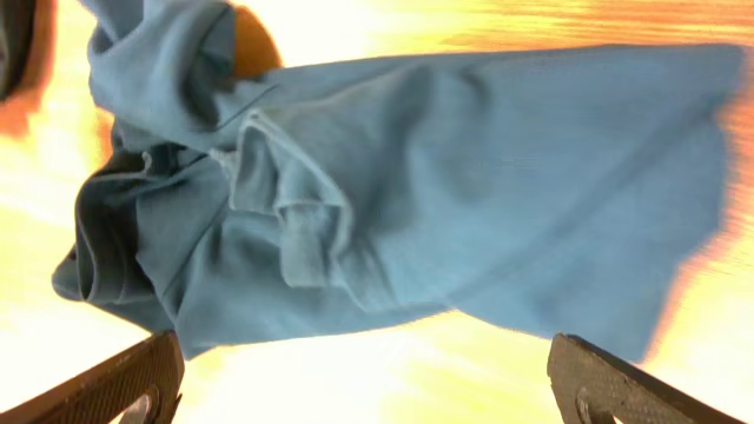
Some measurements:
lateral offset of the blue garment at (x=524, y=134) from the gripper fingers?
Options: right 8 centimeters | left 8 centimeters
right 8 centimeters

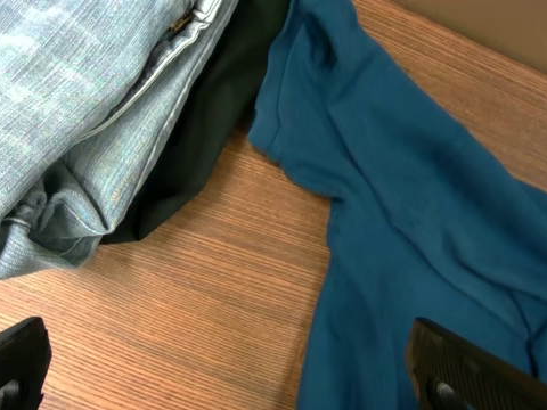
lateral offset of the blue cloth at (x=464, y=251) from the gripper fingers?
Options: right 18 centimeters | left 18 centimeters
right 18 centimeters

